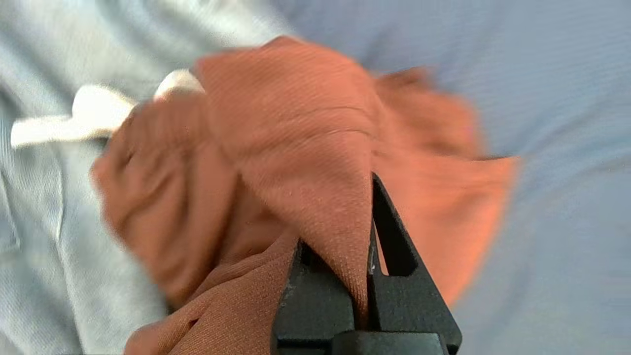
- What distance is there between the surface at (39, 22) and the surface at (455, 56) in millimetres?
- 297mm
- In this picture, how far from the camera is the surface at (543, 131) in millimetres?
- 277mm
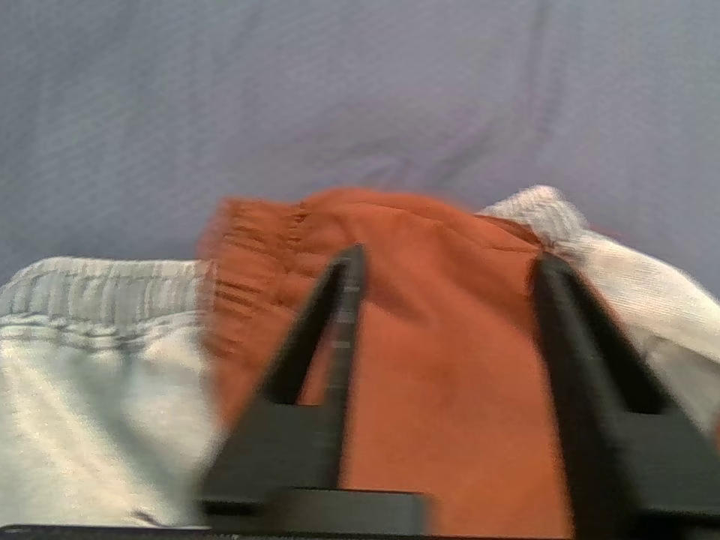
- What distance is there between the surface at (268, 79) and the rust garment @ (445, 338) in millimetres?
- 190mm
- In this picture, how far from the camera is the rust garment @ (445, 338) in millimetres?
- 215mm
